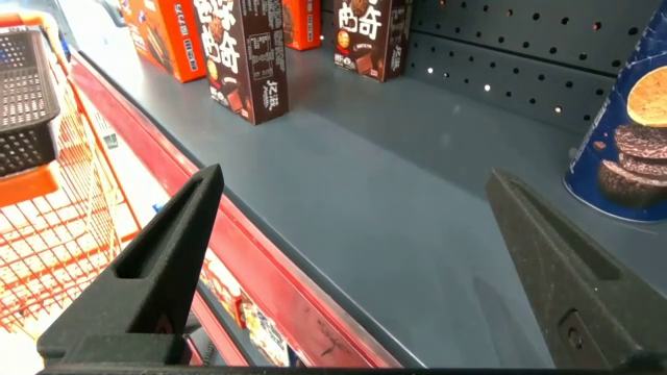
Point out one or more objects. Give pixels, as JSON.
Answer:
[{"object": "blue cookie pack", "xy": [631, 146]}]

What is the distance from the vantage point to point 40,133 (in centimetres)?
47.6
